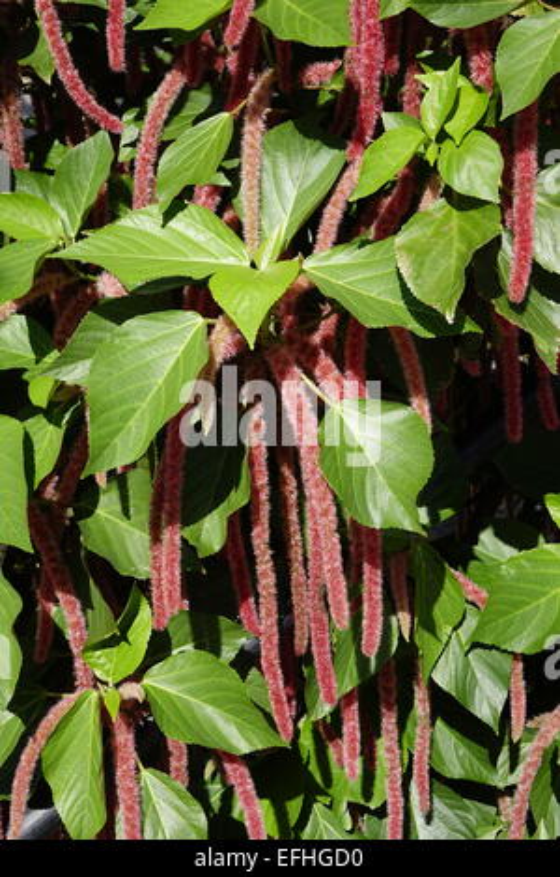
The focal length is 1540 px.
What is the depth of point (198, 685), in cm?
126.0
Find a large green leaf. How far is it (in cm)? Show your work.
Location: (161, 247)
Endpoints: (58, 254), (241, 243)
Apparent span = √((241 - 58)² + (254 - 243)²) = 183 px
Physical span ≈ 13.3 cm
Depth = focal length · physical span / apparent span = 1540 · 13.3 / 183 = 111.9 cm
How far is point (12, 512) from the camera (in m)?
1.125
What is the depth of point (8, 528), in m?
1.120
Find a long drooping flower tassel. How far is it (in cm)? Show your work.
Location: (267, 575)
Endpoints: (256, 411), (286, 739)
Apparent span = √((286 - 256)² + (739 - 411)²) = 329 px
Physical span ≈ 25.4 cm
Depth = focal length · physical span / apparent span = 1540 · 25.4 / 329 = 118.9 cm
